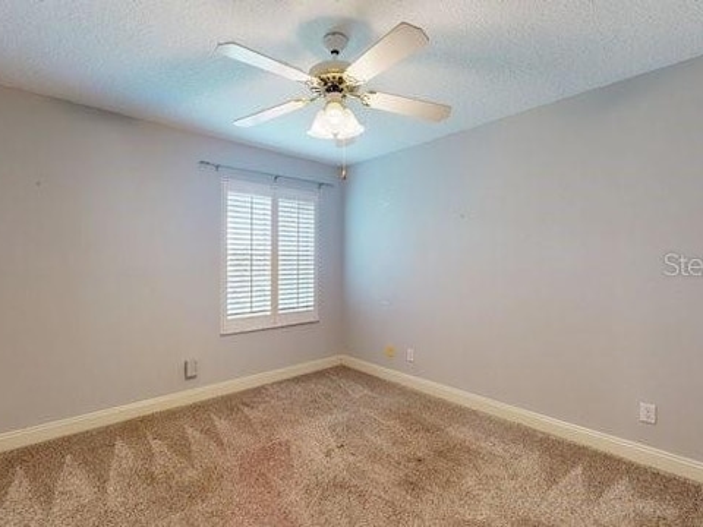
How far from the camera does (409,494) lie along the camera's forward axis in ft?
7.10

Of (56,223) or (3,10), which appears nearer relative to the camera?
(3,10)

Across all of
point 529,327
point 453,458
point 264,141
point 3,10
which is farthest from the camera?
point 264,141

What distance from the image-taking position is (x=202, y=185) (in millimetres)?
3474

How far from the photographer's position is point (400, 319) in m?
4.05

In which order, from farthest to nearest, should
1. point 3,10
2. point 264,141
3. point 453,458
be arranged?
point 264,141 > point 453,458 > point 3,10

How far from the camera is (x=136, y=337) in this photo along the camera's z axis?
3089 millimetres

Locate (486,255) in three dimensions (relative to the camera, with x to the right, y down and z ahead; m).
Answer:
(1.11, -0.07, 3.37)

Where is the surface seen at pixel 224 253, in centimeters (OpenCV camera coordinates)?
(-118, -9, 361)

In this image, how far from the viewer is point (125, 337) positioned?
3.03 meters

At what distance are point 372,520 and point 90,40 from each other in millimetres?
2820

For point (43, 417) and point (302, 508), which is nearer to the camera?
point (302, 508)

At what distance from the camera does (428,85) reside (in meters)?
2.59

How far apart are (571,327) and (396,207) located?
1.92m

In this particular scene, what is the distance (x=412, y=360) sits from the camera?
393 centimetres

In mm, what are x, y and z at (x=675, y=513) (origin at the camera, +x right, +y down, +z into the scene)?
(1609, 1245, 2079)

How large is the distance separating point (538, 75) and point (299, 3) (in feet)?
5.15

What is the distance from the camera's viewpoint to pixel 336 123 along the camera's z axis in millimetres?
2034

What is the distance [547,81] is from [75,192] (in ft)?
10.8

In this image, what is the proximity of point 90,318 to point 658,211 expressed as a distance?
387 cm

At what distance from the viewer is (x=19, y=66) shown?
226cm

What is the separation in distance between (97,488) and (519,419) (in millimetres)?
2860

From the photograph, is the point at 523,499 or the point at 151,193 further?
the point at 151,193
